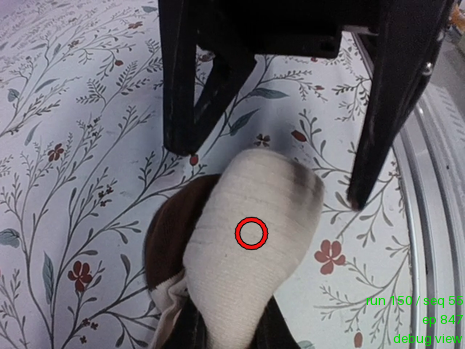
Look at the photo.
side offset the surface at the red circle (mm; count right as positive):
+6
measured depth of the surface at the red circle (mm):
76
